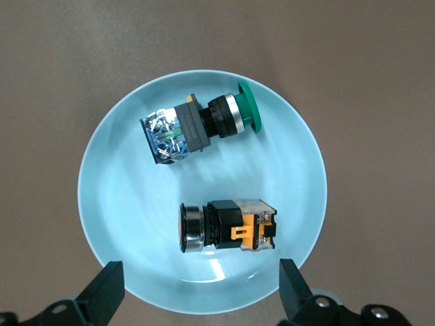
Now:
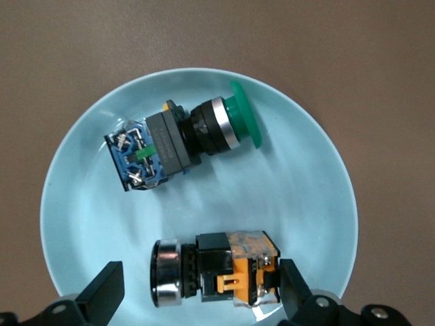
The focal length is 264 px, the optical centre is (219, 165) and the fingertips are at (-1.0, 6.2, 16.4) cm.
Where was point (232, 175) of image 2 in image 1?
[234, 155]
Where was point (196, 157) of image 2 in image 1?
[209, 139]
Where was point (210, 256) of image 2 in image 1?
[225, 213]
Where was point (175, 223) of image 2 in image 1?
[189, 192]
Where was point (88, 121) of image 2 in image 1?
[121, 108]
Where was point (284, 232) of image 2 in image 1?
[272, 201]
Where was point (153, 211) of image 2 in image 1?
[171, 183]
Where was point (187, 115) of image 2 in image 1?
[202, 106]
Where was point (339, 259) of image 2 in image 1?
[312, 220]
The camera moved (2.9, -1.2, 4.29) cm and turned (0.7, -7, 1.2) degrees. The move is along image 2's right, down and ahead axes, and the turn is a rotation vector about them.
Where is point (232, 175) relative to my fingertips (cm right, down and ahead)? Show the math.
Same point in image 1: (234, 155)
Lens distortion: small
Without the rotation = (234, 155) rotated by (-0.7, 7, -1.2) degrees = (267, 157)
Parallax in x = 267 - 232 = 35 px
Pixels from centre = 267 - 219 = 48 px
Depth = (focal length · move right - pixels from centre · move ahead) / parallax = (264 · 2.9 - 48 · 4.29) / 35 = (765.6 - 205.92) / 35 = 559.68 / 35 = 16.0 cm
Right of the camera = (x - centre x) · depth / focal length = (232 - 219) · 16.0 / 264 = 0.8 cm
Down from the camera = (y - centre y) · depth / focal length = (175 - 165) · 16.0 / 264 = 0.6 cm
From the fingertips = (right, down, depth) - fingertips = (0.8, 0.6, 16.0) - (-1.0, 6.2, 16.4) = (1.8, -5.6, -0.4) cm
If I closed now, would that point be between the fingertips? no
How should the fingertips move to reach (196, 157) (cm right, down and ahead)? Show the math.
Same point in image 1: (209, 139)
Lens distortion: small
Without the rotation = (209, 139) rotated by (-0.7, 7, -1.2) degrees = (241, 142)
Parallax in x = 241 - 196 = 45 px
Pixels from centre = 241 - 219 = 22 px
Depth = (focal length · move right - pixels from centre · move ahead) / parallax = (264 · 2.9 - 22 · 4.29) / 45 = (765.6 - 94.38) / 45 = 671.22 / 45 = 14.9 cm
Right of the camera = (x - centre x) · depth / focal length = (196 - 219) · 14.9 / 264 = -1.3 cm
Down from the camera = (y - centre y) · depth / focal length = (157 - 165) · 14.9 / 264 = -0.5 cm
From the fingertips = (right, down, depth) - fingertips = (-1.3, -0.5, 14.9) - (-1.0, 6.2, 16.4) = (-0.3, -6.7, -1.5) cm
If I closed now, would that point be between the fingertips? no
